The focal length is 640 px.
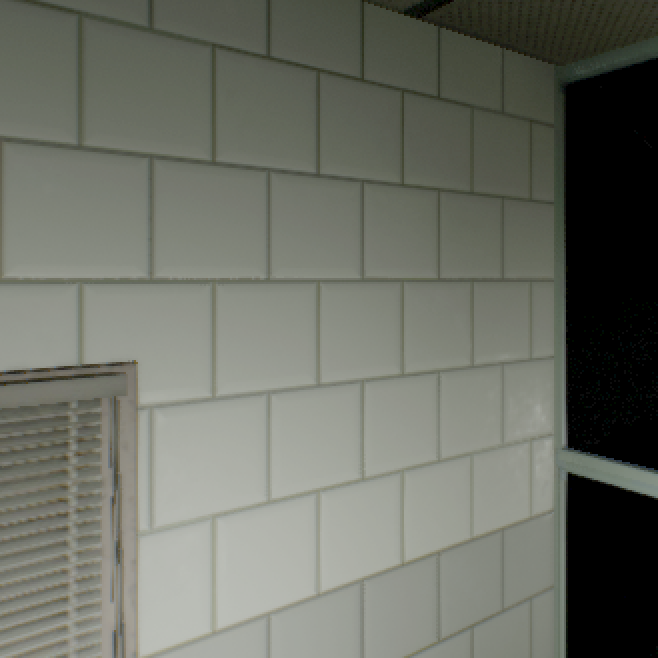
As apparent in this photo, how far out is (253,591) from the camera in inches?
60.0

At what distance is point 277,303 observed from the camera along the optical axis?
1502mm

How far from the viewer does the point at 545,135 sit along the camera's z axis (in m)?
1.92

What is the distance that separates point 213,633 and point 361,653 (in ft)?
1.36

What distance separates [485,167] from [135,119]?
958mm

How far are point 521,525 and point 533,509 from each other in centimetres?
7

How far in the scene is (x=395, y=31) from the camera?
161cm

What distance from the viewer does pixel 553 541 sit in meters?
2.04

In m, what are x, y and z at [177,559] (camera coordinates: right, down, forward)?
(-0.29, 0.46, 1.43)

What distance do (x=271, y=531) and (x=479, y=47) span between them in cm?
140

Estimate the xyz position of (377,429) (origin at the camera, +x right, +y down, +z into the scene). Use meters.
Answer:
(0.13, 0.25, 1.66)

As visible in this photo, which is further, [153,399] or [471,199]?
[471,199]

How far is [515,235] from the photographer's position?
188 cm

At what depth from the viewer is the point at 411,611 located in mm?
1759

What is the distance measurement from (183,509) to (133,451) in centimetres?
18

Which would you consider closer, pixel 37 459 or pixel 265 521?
pixel 37 459

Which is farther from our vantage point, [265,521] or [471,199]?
[471,199]

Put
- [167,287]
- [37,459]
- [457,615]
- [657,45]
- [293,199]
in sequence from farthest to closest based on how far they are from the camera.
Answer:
[457,615] → [657,45] → [293,199] → [167,287] → [37,459]

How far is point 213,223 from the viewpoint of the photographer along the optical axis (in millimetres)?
1415

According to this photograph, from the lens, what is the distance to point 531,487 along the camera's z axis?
1975 mm

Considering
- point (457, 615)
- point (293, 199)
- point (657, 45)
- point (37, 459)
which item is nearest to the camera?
point (37, 459)

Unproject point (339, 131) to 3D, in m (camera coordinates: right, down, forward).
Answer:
(0.03, -0.48, 1.55)

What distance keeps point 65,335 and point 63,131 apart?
376 millimetres
